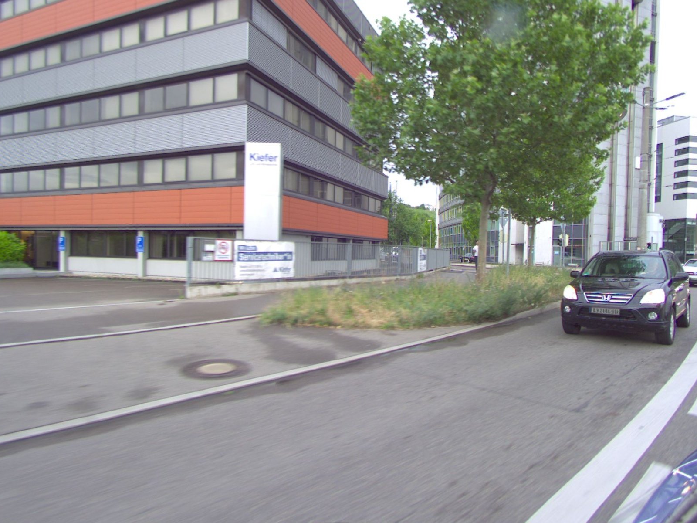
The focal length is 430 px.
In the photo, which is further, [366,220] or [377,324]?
[366,220]

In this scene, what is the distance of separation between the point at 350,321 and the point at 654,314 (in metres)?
5.34

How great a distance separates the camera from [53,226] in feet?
91.8

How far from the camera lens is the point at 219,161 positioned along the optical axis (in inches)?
903

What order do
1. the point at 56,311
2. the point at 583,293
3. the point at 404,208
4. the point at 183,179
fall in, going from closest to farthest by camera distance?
the point at 583,293 → the point at 56,311 → the point at 183,179 → the point at 404,208

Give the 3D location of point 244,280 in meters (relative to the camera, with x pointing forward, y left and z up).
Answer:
(14.43, 3.48, -0.62)

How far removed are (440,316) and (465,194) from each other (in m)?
3.41

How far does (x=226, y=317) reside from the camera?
8939 millimetres

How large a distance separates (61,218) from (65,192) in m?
1.61

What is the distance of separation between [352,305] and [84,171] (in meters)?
25.5

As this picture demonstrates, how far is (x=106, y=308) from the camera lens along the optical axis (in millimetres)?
9521

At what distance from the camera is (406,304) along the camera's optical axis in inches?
416

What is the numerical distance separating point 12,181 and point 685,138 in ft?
313

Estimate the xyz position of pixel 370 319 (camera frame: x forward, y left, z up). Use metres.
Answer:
(9.03, -0.45, -1.15)

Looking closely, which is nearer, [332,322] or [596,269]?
[332,322]

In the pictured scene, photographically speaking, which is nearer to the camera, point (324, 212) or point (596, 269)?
point (596, 269)

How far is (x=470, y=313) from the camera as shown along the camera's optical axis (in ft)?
31.7

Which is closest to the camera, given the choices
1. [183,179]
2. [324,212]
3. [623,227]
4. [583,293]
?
[583,293]

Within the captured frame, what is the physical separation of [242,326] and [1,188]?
32.9 metres

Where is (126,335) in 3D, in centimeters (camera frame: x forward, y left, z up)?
(722, 374, -119)

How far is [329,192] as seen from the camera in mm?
31873

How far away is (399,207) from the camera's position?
44.2 meters

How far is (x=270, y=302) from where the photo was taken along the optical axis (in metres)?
9.32
